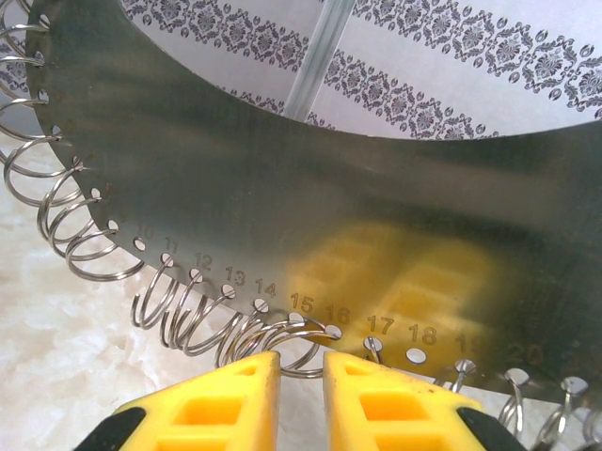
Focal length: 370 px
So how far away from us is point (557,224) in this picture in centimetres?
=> roughly 6.5 centimeters
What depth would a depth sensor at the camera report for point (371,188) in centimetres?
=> roughly 7.8 centimeters
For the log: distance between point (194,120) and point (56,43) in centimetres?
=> roughly 4.2 centimeters
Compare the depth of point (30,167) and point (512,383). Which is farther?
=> point (30,167)
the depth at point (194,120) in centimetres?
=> roughly 8.7 centimeters
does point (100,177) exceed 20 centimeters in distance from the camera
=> nope
